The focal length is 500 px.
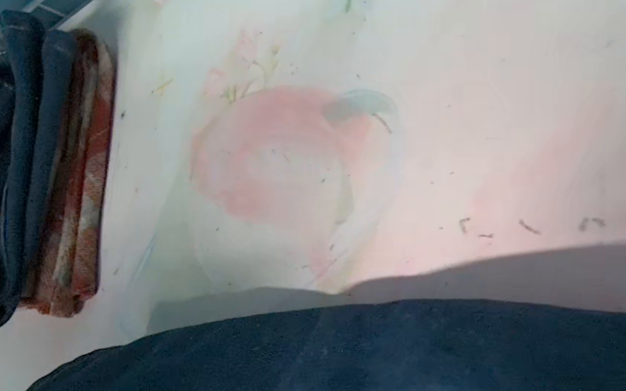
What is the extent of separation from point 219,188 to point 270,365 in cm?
15.0

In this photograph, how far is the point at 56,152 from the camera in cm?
47.1

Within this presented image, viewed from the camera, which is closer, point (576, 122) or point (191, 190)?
point (576, 122)

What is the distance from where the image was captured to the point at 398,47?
256mm

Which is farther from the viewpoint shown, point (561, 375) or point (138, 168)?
point (138, 168)

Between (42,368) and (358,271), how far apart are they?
37.8 centimetres

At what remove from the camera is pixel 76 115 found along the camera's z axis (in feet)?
1.603

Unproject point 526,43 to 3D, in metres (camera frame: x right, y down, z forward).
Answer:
(0.088, -0.060, 0.198)

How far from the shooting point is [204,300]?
343 mm

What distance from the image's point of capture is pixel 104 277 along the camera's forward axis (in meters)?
0.453

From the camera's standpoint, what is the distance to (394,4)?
264 mm

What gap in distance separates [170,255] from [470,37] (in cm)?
25.2

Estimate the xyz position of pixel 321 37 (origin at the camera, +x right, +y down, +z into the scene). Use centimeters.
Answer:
(0.9, -8.1, 30.4)

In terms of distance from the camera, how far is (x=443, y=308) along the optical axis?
6.85 inches

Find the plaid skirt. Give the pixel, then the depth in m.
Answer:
(85, 182), 0.476 m

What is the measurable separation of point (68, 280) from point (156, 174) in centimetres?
11.3

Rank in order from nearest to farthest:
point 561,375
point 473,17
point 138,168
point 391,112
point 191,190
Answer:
point 561,375 → point 473,17 → point 391,112 → point 191,190 → point 138,168

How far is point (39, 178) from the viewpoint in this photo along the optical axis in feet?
1.503
